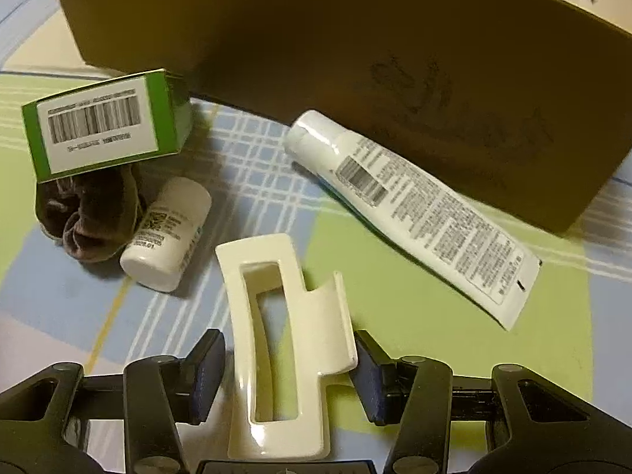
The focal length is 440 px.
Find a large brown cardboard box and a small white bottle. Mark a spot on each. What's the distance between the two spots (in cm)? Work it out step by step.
Large brown cardboard box: pixel (345, 15), depth ≈ 16.7 cm
Small white bottle: pixel (165, 242), depth ≈ 17.8 cm
Offset in the image plane ≈ 12.0 cm
Depth offset = 17.8 - 16.7 = 1.1 cm
Straight-line distance = sqrt(offset in the image plane^2 + depth offset^2) = sqrt(12.0^2 + 1.1^2) = 12.1 cm
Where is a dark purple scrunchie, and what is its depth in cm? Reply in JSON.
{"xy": [88, 210], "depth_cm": 17.5}
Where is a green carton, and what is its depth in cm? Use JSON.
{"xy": [109, 127], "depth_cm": 14.1}
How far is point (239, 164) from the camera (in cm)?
23.3
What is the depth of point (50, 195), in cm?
18.8
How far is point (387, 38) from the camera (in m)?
0.17
